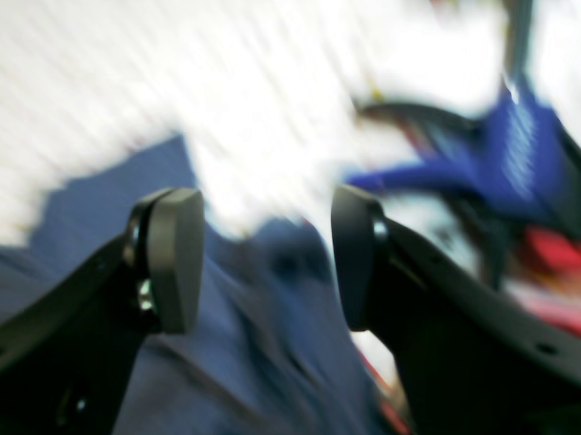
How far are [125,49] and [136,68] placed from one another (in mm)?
22

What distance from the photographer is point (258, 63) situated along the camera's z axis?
263mm

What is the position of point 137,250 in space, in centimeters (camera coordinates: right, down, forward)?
(-3.7, 0.8, 7.8)

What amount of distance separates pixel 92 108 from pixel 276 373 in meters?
0.269

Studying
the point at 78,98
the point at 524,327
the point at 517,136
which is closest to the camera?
the point at 524,327

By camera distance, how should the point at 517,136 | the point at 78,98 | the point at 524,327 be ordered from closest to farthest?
the point at 524,327, the point at 517,136, the point at 78,98

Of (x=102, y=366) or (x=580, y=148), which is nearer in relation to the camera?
(x=102, y=366)

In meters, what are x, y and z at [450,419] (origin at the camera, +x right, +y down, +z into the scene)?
(0.030, 0.038, 0.067)

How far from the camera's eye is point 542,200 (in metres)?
0.196

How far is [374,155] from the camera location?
244 millimetres

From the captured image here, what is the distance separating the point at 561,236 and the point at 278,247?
0.543ft

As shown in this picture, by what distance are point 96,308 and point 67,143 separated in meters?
0.291

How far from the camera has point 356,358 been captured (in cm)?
23.6

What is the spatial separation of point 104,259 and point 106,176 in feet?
0.782

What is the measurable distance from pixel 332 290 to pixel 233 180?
0.362 feet

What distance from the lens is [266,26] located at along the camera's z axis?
0.264 metres

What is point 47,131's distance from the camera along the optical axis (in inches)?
11.67

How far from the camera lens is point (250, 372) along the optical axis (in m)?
0.245

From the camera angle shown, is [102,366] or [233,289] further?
[233,289]

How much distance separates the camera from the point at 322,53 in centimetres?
25.4

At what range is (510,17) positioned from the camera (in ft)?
0.754

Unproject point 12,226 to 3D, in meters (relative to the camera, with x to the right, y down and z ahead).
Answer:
(-0.260, 0.009, 0.298)

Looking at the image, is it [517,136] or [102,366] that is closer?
[102,366]
